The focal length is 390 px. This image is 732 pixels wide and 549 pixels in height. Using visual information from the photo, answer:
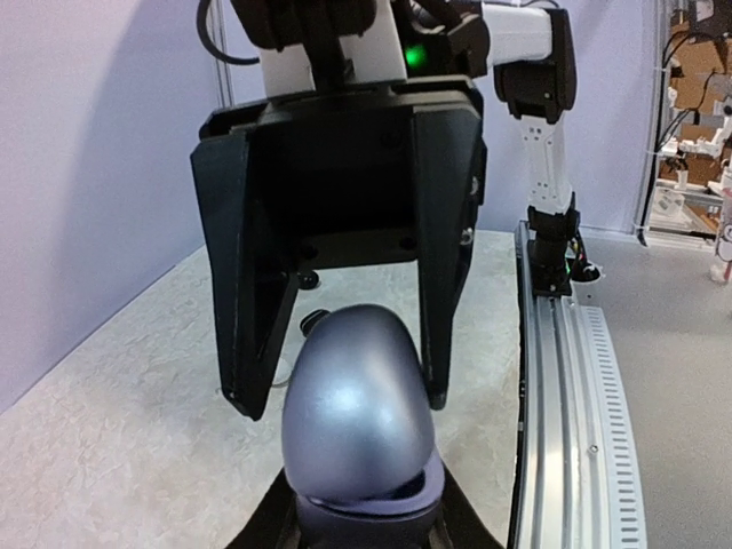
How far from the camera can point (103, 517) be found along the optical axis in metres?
0.293

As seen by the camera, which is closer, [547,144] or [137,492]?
[137,492]

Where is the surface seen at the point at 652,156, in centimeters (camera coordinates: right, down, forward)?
(62.0, -24.3, 65.0)

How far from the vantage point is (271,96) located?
135mm

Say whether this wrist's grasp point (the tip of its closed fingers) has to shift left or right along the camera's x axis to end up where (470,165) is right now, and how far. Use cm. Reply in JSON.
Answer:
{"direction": "right", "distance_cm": 2.8}

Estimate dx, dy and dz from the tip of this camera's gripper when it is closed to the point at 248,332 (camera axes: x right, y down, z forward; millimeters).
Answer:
(-30, -37, 4)

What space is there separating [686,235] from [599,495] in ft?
2.618

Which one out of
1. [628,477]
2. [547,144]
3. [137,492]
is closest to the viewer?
[628,477]

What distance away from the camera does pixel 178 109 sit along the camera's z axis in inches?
30.59

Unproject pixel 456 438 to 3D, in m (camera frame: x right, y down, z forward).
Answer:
(0.100, 0.180, 0.381)

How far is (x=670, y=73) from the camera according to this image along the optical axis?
1.811ft

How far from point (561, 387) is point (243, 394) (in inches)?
17.49

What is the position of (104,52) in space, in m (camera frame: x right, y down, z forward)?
(-0.492, -0.415, 0.550)

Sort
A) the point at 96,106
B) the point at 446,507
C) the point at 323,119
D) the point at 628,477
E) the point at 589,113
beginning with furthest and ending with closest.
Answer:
the point at 589,113 > the point at 96,106 > the point at 628,477 > the point at 323,119 > the point at 446,507

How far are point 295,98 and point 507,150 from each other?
753mm

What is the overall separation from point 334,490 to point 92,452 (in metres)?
0.497

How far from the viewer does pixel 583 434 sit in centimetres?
35.5

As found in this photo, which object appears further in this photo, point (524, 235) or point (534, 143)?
point (524, 235)

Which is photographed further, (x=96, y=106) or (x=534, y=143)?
(x=96, y=106)

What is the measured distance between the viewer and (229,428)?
41.4 cm

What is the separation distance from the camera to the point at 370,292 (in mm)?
649

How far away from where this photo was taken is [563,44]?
0.338 meters

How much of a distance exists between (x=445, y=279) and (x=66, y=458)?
53.2 cm

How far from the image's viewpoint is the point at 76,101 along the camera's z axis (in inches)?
20.45

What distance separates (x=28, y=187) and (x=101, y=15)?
0.356 metres

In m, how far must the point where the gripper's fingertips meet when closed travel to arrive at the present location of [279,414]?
0.371

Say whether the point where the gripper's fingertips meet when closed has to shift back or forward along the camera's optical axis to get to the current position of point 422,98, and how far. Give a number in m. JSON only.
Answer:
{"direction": "forward", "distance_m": 0.020}
